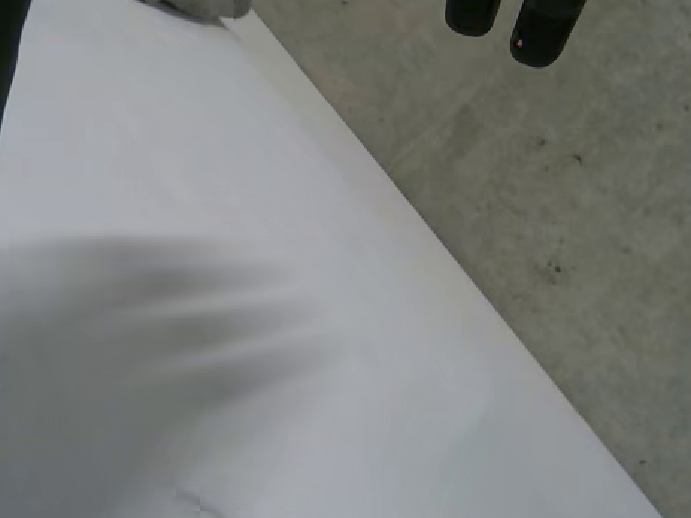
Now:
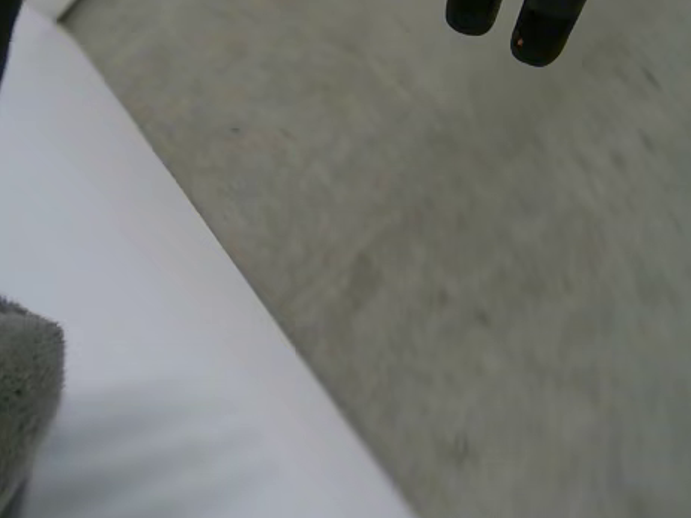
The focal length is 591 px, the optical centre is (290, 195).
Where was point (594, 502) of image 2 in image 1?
[674, 309]
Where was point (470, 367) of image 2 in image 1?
[565, 202]
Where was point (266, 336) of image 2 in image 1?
[379, 178]
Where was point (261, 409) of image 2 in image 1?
[387, 225]
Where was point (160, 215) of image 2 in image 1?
[282, 74]
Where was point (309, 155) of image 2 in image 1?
[414, 20]
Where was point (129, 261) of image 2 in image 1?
[271, 102]
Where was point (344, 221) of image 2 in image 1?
[447, 78]
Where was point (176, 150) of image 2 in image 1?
[285, 22]
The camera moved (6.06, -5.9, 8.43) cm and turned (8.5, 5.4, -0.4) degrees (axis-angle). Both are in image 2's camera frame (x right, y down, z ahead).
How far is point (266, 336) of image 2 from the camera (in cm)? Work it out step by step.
Match in image 1: (379, 178)
Lens distortion: small
With the camera's turn undone = (379, 178) rotated by (-8.5, -5.4, 0.4) degrees = (323, 266)
Shift in y = 266 - 336 = -70 px
Pixels from centre = 266 - 195 = 71 px
Depth = (focal length * move down - pixels from centre * move ahead) / shift = (591 * (-5.9) - 71 * 8.43) / (-70) = (-3486.9 - 598.53) / (-70) = -4085.43 / (-70) = 58.4 cm
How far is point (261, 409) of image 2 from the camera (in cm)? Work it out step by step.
Match in image 1: (387, 225)
Lens distortion: small
With the camera's turn undone = (387, 225) rotated by (-8.5, -5.4, 0.4) degrees = (331, 314)
Shift in y = 314 - 409 = -95 px
Pixels from centre = 314 - 195 = 119 px
Depth = (focal length * move down - pixels from centre * move ahead) / shift = (591 * (-5.9) - 119 * 8.43) / (-95) = (-3486.9 - 1003.17) / (-95) = -4490.07 / (-95) = 47.3 cm
